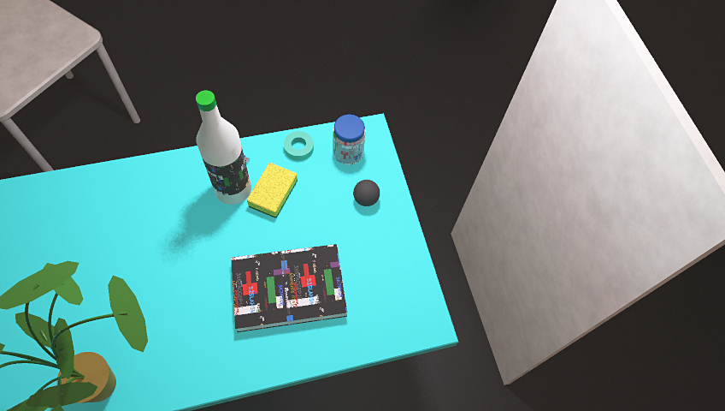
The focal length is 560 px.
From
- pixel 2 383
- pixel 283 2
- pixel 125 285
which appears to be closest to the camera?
pixel 125 285

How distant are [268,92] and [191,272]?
1.404 meters

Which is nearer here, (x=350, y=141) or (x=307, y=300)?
(x=307, y=300)

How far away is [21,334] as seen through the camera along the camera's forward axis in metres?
1.017

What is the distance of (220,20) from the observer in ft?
8.299

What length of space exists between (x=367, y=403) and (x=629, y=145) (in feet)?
3.902

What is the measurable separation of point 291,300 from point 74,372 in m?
0.371

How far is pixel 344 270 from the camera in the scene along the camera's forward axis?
1.107 m

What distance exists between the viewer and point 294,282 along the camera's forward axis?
1064 millimetres

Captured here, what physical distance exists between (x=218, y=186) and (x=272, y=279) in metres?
0.213

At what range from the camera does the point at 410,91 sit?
2.399 metres

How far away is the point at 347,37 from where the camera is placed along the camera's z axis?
2524 millimetres

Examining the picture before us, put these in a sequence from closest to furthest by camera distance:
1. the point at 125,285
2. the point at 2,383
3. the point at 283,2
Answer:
the point at 125,285 < the point at 2,383 < the point at 283,2

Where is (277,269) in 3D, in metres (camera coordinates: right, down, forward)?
(-0.163, 0.122, 1.074)

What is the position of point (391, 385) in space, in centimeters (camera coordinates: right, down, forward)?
(9.3, 58.7, 182.7)

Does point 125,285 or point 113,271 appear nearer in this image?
point 125,285

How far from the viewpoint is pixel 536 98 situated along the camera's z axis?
1273 mm

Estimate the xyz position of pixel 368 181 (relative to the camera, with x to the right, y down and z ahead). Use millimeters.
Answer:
(11, -48, 1142)

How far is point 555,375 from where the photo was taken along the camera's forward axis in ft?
6.134

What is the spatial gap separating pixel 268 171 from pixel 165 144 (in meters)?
1.206

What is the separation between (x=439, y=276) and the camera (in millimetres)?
2013

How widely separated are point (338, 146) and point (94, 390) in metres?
0.628

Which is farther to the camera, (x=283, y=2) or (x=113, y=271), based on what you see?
(x=283, y=2)
